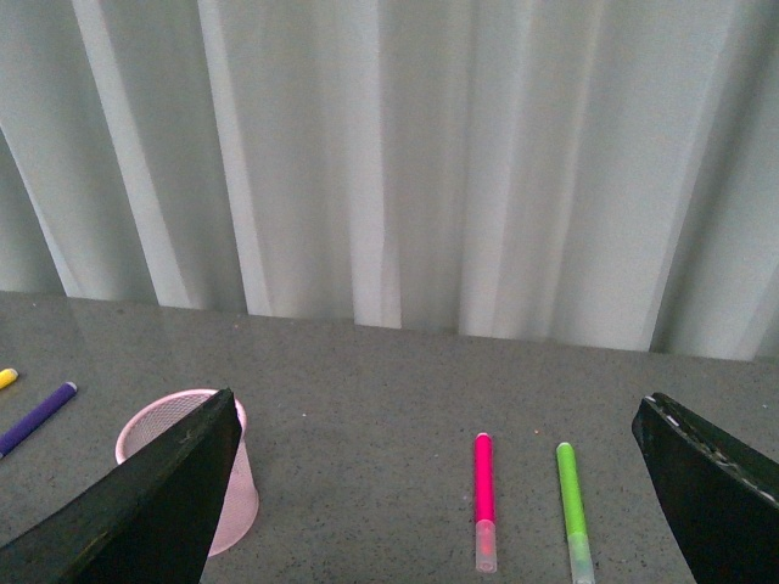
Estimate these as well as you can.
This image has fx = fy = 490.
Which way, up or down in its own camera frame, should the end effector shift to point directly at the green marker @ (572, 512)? down
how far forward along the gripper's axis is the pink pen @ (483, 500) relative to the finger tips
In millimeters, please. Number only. 190
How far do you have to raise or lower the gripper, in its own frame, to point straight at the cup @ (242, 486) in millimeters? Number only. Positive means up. -251
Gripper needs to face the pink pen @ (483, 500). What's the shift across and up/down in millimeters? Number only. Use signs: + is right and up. 70, -280
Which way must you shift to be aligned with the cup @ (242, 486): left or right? left
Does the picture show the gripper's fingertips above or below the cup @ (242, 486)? above
